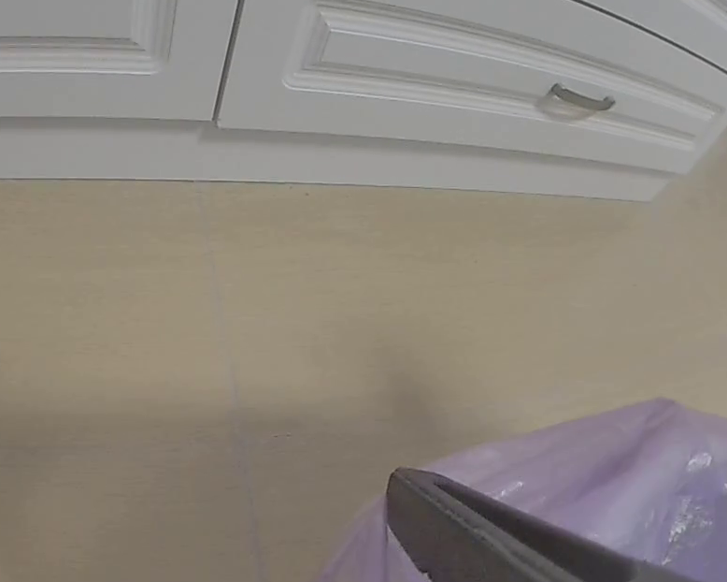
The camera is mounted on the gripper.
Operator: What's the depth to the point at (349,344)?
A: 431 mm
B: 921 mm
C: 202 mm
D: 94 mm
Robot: A: 431 mm
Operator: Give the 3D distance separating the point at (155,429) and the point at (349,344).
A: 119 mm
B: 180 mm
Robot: B: 180 mm
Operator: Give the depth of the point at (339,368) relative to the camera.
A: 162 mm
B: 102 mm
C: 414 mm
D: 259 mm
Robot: C: 414 mm
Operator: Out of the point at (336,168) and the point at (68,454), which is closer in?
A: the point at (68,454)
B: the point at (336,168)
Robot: A: the point at (68,454)
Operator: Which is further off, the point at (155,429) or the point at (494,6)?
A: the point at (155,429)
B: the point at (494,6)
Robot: B: the point at (494,6)
